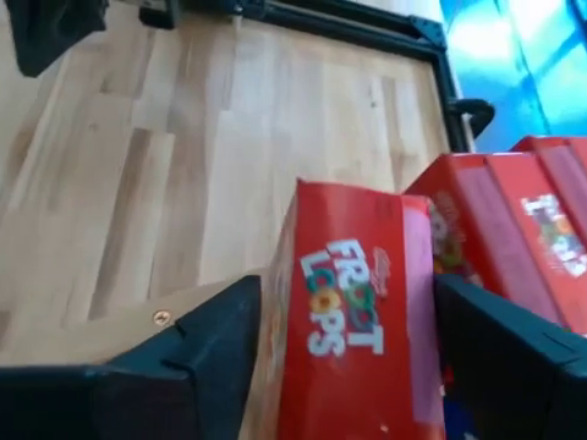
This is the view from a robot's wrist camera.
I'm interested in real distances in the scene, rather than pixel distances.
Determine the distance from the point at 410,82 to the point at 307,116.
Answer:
19.6 cm.
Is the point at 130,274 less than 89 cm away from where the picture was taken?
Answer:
Yes.
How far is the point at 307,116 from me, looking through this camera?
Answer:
51.4 cm.
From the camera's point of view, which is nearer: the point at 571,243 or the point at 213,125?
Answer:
The point at 571,243.
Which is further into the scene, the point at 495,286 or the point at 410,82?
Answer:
The point at 410,82.
